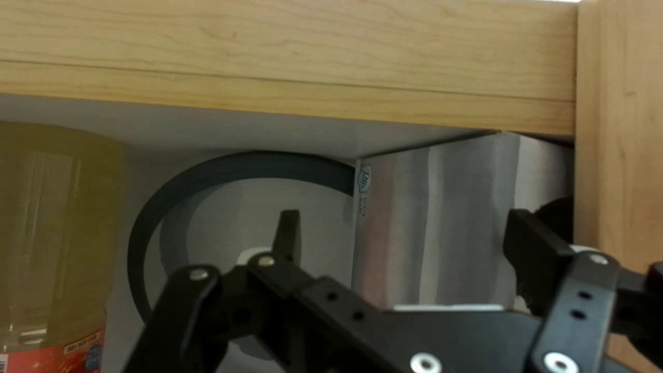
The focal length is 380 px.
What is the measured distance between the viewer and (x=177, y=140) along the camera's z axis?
10.38 inches

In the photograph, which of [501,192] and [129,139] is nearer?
[501,192]

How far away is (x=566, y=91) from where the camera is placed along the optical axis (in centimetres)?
17.5

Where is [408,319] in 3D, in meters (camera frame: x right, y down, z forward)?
(0.018, 0.032, 0.091)

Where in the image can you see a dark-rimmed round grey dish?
[253,164]

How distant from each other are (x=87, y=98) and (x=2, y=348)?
17.9 cm

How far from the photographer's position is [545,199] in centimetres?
17.2

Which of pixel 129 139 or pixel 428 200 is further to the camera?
pixel 129 139

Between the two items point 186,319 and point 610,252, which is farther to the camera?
point 610,252

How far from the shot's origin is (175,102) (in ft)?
0.577

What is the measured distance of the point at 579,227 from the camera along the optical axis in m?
0.164

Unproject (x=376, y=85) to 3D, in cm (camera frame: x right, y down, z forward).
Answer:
(2.0, -4.7, 17.6)

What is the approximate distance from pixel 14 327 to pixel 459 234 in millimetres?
277

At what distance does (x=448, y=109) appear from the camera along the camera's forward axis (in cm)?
17.5

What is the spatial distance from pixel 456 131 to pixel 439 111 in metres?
0.014

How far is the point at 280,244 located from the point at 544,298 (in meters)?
0.093

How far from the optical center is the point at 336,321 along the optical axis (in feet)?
0.274

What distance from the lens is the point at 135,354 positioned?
80 mm
